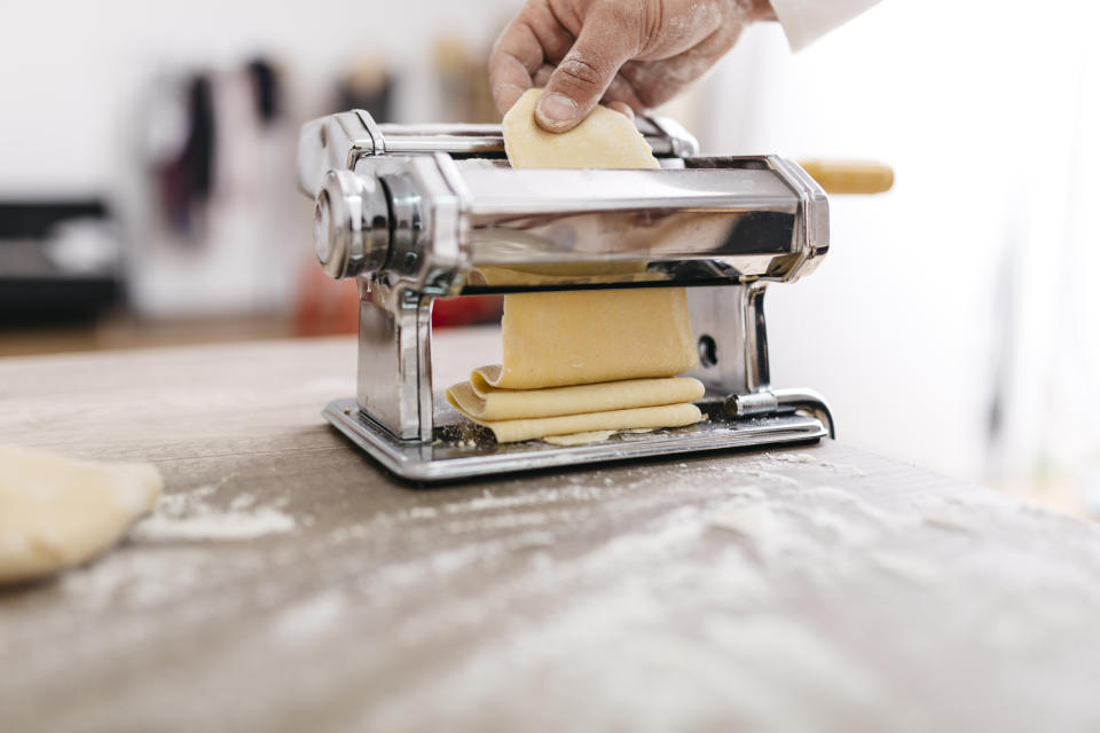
the pasta machine adjustment knob breadth: 4.0 cm.
straight-line distance the pasta maker seen at (555, 243) to the pasta machine adjustment knob seen at (351, 225): 7.8 cm.
object length the pasta maker: 20.1 cm.
range to the pasta maker: 48.5 cm.
range to the pasta machine adjustment knob: 46.7 cm.
